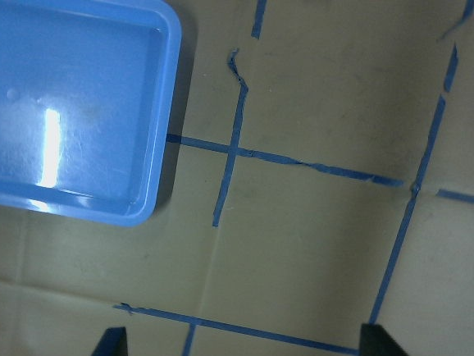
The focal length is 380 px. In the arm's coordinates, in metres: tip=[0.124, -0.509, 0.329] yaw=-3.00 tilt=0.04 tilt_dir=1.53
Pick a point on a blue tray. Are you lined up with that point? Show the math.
Blue tray: at (61, 84)
Going straight down, the gripper lands at: (226, 207)
Offset right in the picture ≈ -0.197 m
Offset up in the picture ≈ 0.156 m
Picture right, in the arm's axes = (cos(yaw), sin(yaw)) = (cos(-3.00), sin(-3.00)) = (-0.990, -0.141)
Picture up, in the arm's axes = (-sin(yaw), cos(yaw)) = (0.141, -0.990)
Move = offset right × picture right + offset up × picture up = -0.197 × (-0.990, -0.141) + 0.156 × (0.141, -0.990) = (0.217, -0.127) m
New position = tip + move = (0.124, -0.509) + (0.217, -0.127) = (0.341, -0.636) m
Length of the move = √(0.217² + (-0.127)²) = 0.251 m
Lined up (within 0.02 m)? 0.251 ≥ 0.02, so no
